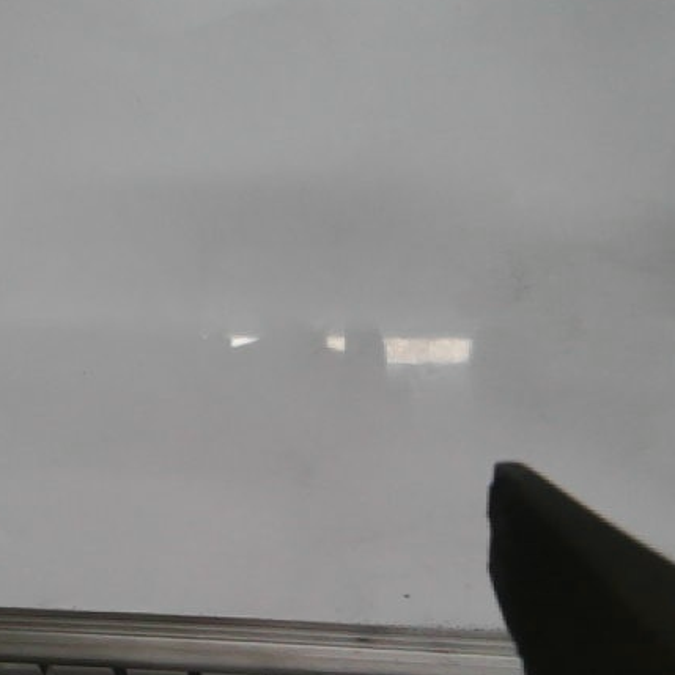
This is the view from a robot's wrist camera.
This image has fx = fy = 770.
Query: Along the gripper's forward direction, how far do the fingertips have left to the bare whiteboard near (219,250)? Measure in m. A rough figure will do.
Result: 0.18
